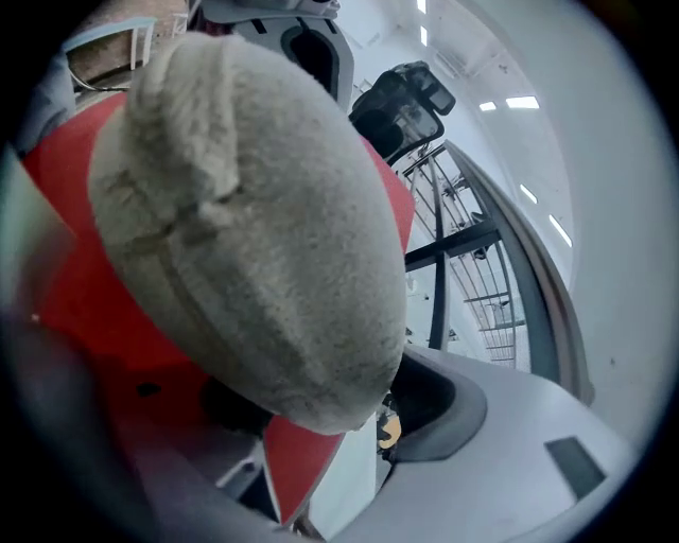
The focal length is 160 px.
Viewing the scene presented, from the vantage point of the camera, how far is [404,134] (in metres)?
0.917

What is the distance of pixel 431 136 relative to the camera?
0.839m

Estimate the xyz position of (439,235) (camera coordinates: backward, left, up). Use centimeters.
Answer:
(-47.7, -33.4, 10.4)

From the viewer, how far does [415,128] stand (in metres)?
0.857

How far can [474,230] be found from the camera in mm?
354

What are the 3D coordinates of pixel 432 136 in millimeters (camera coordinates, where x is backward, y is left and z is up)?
(-836, -648, 911)

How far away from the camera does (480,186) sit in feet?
1.410

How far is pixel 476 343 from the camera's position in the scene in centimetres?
366.3

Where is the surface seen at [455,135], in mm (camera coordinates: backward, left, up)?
(-4262, -4456, 5049)

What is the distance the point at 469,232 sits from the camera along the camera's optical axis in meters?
0.366

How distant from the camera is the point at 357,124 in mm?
957

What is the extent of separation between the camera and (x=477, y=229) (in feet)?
1.135
